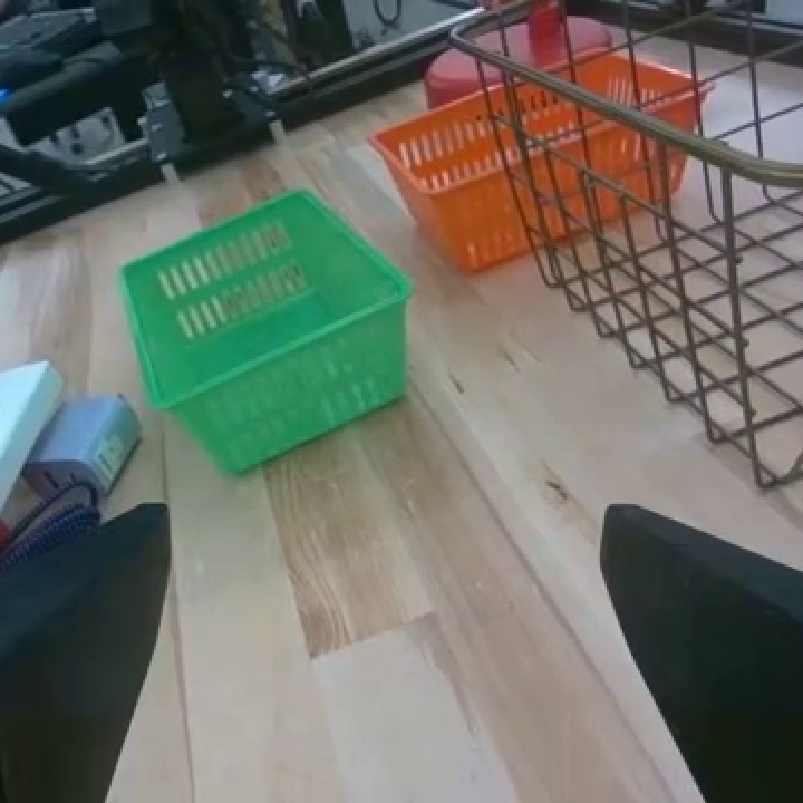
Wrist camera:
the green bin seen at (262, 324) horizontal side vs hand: Left
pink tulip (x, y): No pink tulip visible
